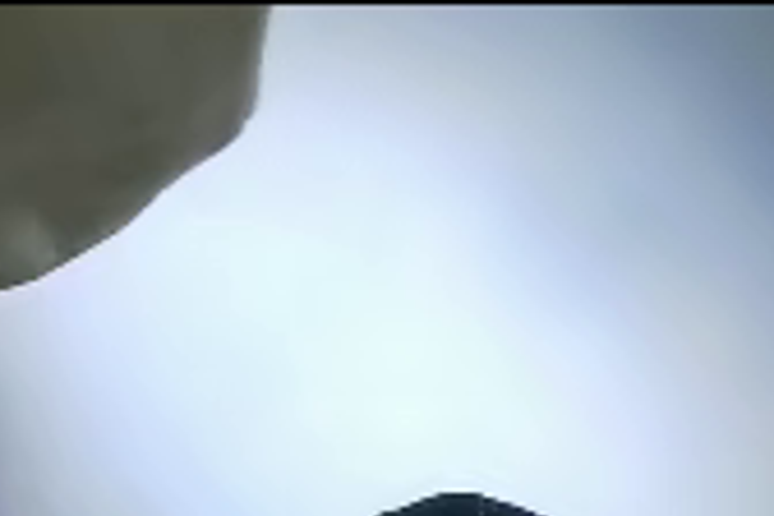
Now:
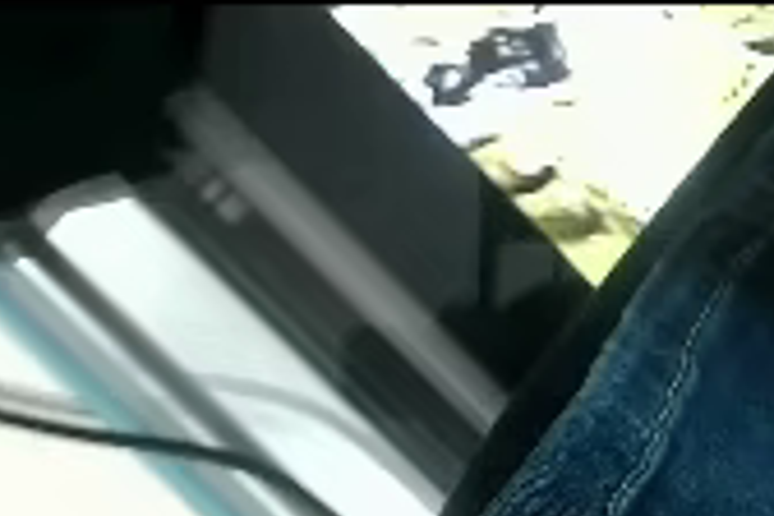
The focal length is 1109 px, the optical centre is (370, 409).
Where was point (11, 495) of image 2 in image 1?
out of view
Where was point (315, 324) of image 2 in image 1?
out of view
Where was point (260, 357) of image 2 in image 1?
out of view
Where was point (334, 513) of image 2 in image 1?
out of view
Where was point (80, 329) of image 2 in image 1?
out of view
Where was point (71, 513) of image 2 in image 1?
out of view
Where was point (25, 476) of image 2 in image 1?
out of view
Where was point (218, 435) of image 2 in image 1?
out of view
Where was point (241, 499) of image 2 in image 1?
out of view
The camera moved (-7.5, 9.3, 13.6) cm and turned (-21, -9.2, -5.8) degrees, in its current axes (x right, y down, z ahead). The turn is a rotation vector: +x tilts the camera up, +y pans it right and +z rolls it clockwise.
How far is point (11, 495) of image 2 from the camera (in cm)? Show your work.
Match in image 1: out of view, so can't triangulate
Estimated depth ≈ 31.6 cm
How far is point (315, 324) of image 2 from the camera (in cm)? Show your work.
Match in image 1: out of view, so can't triangulate
Estimated depth ≈ 29.5 cm
